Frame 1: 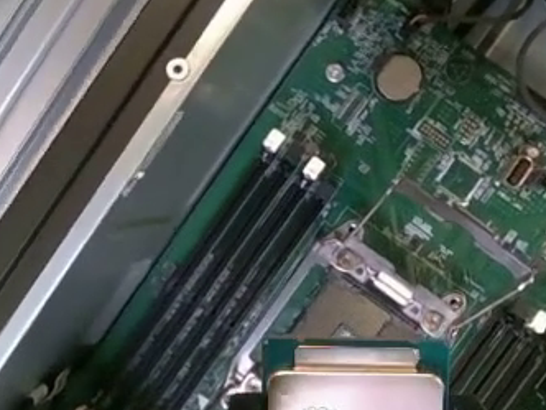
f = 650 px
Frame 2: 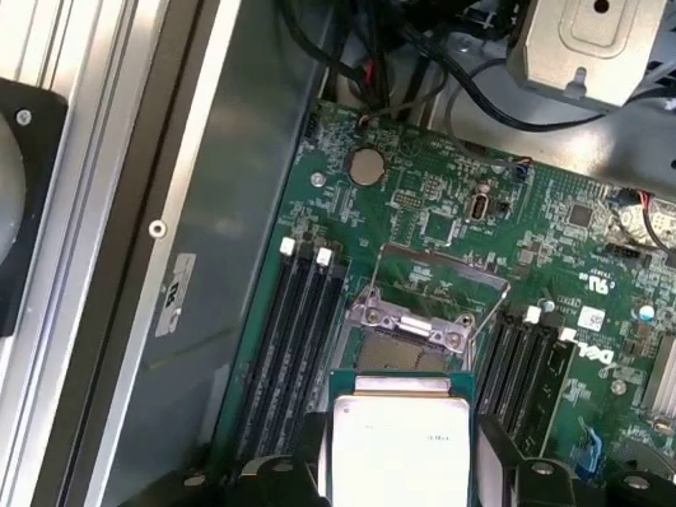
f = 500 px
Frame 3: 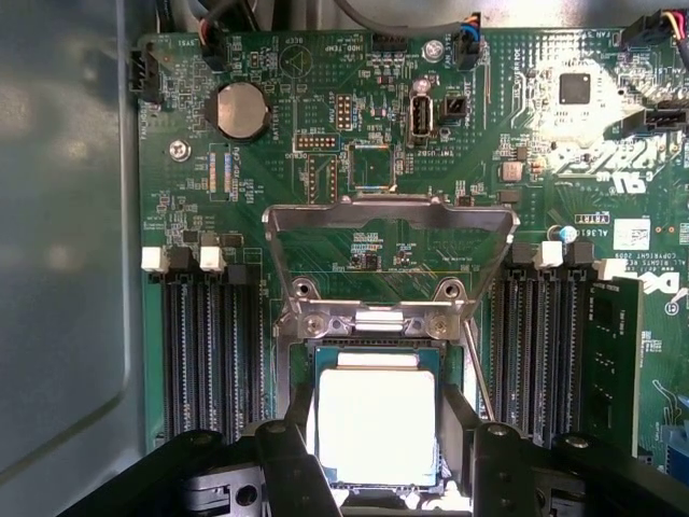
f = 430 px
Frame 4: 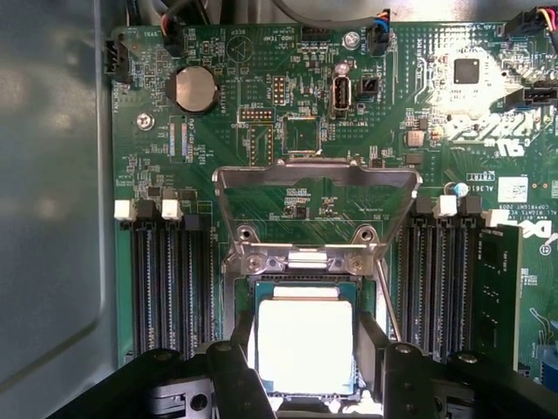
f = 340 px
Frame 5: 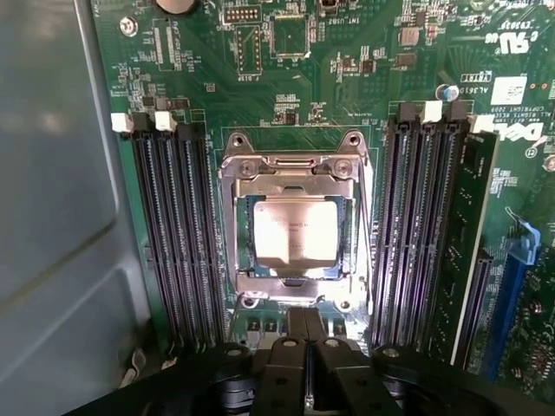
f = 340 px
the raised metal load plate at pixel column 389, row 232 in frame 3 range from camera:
0.16 m.
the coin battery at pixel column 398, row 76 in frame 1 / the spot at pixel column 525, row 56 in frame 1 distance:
0.06 m.
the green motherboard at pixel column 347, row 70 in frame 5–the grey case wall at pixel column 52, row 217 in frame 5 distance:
0.14 m.
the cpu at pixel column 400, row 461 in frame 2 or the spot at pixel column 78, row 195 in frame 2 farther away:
The spot at pixel column 78, row 195 in frame 2.
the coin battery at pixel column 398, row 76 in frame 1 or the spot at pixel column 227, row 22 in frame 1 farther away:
The coin battery at pixel column 398, row 76 in frame 1.
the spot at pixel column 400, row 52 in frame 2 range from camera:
0.30 m.
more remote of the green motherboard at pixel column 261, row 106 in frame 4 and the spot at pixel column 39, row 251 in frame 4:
The green motherboard at pixel column 261, row 106 in frame 4.
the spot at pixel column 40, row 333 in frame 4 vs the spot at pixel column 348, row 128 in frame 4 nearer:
The spot at pixel column 40, row 333 in frame 4.
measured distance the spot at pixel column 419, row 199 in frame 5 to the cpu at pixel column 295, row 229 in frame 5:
0.06 m.
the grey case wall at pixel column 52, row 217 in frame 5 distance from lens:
0.13 m.
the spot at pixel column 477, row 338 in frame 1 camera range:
0.28 m.
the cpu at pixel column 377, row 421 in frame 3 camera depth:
0.16 m.
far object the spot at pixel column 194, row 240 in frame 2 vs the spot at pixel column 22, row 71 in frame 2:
The spot at pixel column 22, row 71 in frame 2.
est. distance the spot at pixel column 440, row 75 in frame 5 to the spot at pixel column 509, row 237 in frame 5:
0.09 m.
